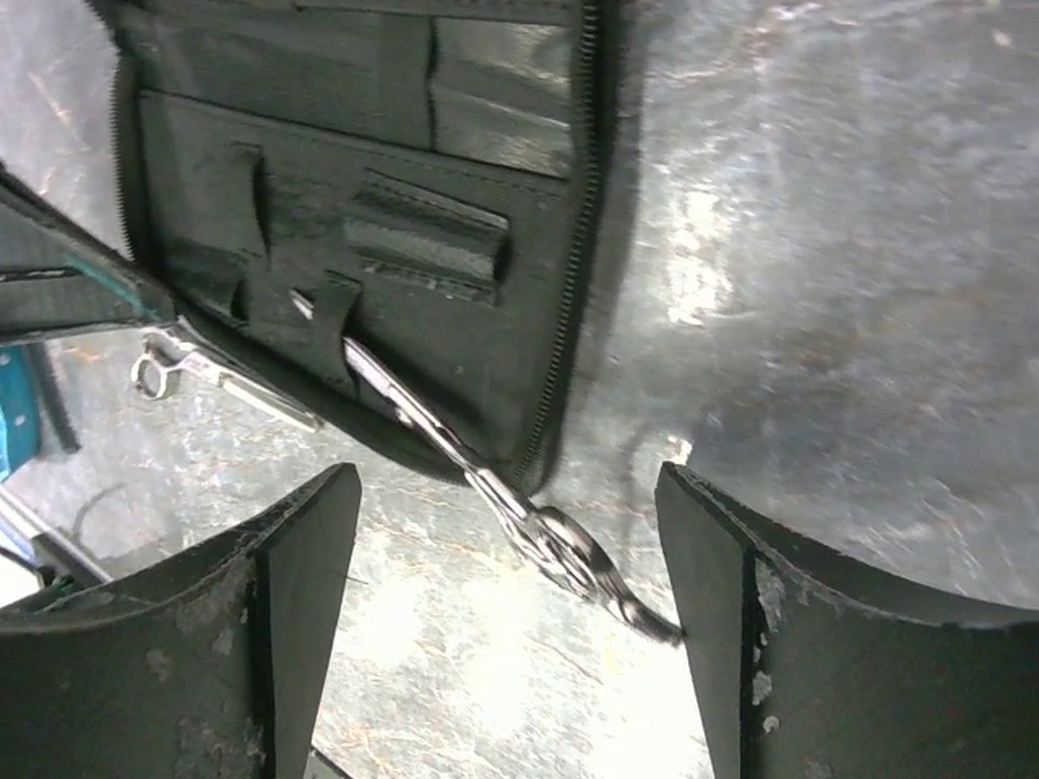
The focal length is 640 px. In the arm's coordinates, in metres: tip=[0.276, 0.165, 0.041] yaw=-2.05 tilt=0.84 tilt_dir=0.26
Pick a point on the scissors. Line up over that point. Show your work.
Scissors: at (543, 534)
Going straight down, the gripper lands at: (578, 440)
Error right in the image ≈ -0.001 m
Error up in the image ≈ -0.023 m
Image right, in the arm's axes = (cos(yaw), sin(yaw)) = (cos(-2.05), sin(-2.05)) = (-0.461, -0.887)
Image up, in the arm's axes = (-sin(yaw), cos(yaw)) = (0.887, -0.461)
Move = error right * image right + error up * image up = -0.001 * (-0.461, -0.887) + (-0.023) * (0.887, -0.461) = (-0.020, 0.011) m
New position = tip + move = (0.276, 0.165) + (-0.020, 0.011) = (0.256, 0.176) m
Distance to move = sqrt((-0.020)^2 + 0.011^2) = 0.023 m
Already lined up (within 0.02 m)? 0.023 >= 0.02, so no
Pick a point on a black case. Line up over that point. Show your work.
Black case: at (392, 161)
Going straight down, the gripper lands at: (578, 440)
Error right in the image ≈ -0.055 m
Error up in the image ≈ 0.074 m
Image right, in the arm's axes = (cos(yaw), sin(yaw)) = (cos(-2.05), sin(-2.05)) = (-0.461, -0.887)
Image up, in the arm's axes = (-sin(yaw), cos(yaw)) = (0.887, -0.461)
Move = error right * image right + error up * image up = -0.055 * (-0.461, -0.887) + 0.074 * (0.887, -0.461) = (0.091, 0.015) m
New position = tip + move = (0.276, 0.165) + (0.091, 0.015) = (0.367, 0.180) m
Distance to move = sqrt(0.091^2 + 0.015^2) = 0.092 m
Already lined up (within 0.02 m)? 0.092 >= 0.02, so no
